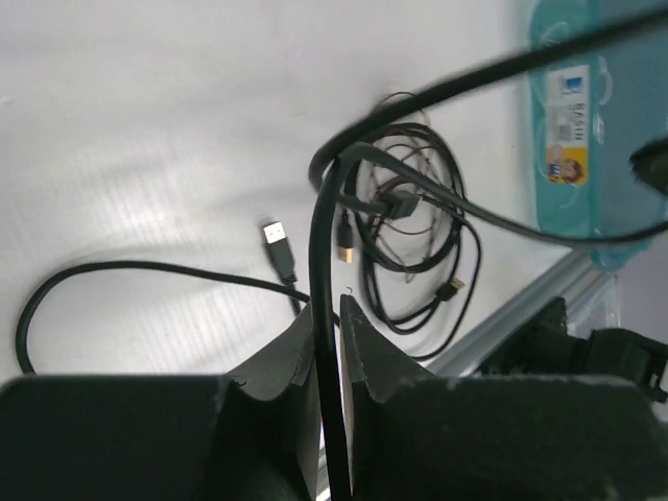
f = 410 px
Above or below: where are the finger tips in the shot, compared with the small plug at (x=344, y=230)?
Below
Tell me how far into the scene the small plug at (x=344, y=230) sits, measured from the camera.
Approximately 32.6 cm
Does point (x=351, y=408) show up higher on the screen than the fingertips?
No
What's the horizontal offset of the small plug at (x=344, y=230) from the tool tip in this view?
Right: 1.9 cm
